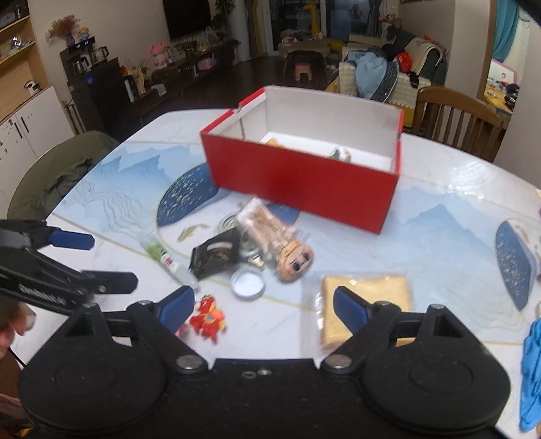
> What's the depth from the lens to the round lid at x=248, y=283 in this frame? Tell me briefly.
It's 30.2 centimetres away.
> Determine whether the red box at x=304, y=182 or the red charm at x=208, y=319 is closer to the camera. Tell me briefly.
I'd say the red charm.
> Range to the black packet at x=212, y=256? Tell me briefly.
Approximately 29.4 centimetres.
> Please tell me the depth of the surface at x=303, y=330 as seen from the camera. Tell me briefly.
Estimated at 26.0 centimetres.
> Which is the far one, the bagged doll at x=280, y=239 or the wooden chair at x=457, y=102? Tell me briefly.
The wooden chair is further.
